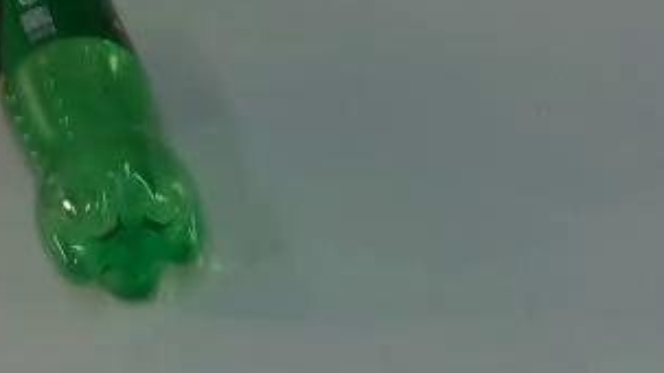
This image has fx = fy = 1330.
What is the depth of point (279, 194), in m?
0.57
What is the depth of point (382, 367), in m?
0.50
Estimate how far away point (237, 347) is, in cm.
51.3
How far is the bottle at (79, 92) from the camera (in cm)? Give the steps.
True size ≈ 5.8 cm
Edge pixels: (9, 124), (141, 66)
Size in the image = √((141 − 9)² + (124 − 66)²) = 144 px
Depth = focal length × true size / size in the image = 1330 × 5.8 / 144 = 53.6 cm
